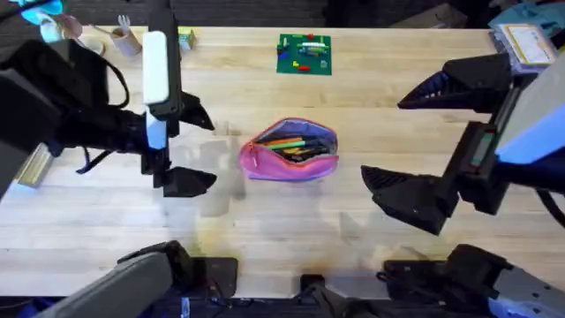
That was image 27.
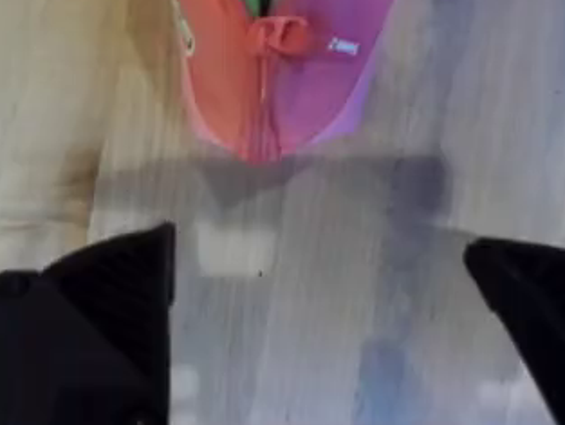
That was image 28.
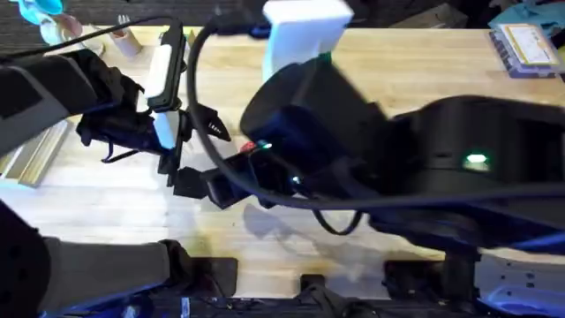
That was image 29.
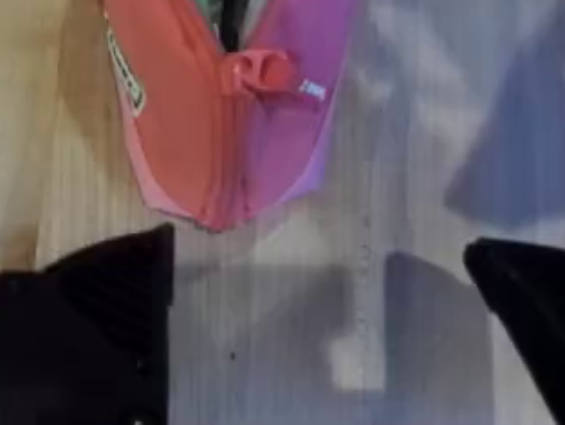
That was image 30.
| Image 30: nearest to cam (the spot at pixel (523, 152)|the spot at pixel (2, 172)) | spot at pixel (2, 172) |
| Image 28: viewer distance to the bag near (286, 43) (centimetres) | 22 |
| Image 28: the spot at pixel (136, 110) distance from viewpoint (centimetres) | 31 |
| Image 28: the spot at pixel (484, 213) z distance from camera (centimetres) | 32 |
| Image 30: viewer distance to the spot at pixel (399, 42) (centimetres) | 31 |
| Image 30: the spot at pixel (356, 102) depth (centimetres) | 30 |
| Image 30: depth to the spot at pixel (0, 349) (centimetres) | 13 |
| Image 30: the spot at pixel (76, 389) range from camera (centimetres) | 12 |
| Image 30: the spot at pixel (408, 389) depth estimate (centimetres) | 28 |
